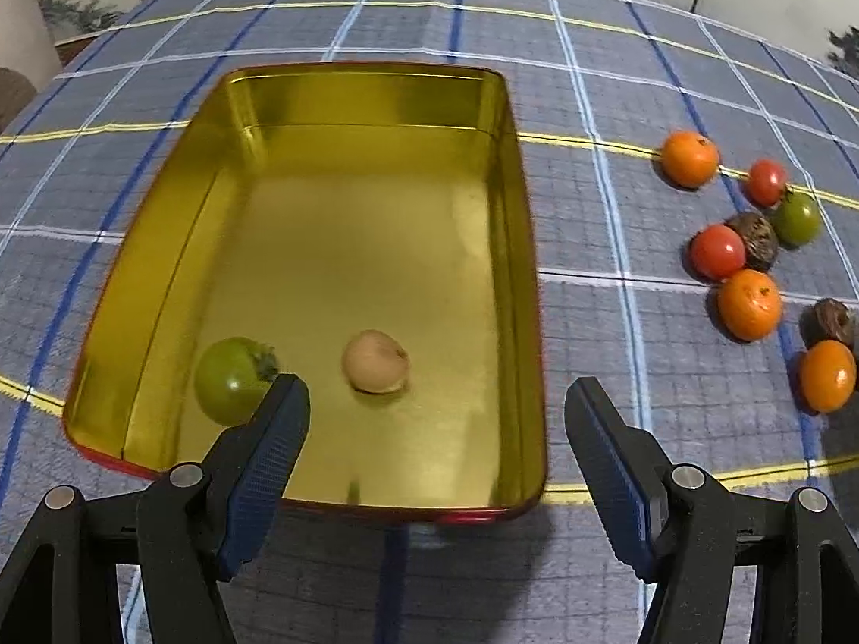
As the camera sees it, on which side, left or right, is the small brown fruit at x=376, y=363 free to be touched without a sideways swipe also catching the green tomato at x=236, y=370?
right
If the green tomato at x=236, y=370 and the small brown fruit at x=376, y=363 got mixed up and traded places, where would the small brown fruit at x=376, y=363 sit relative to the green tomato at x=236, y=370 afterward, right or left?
left
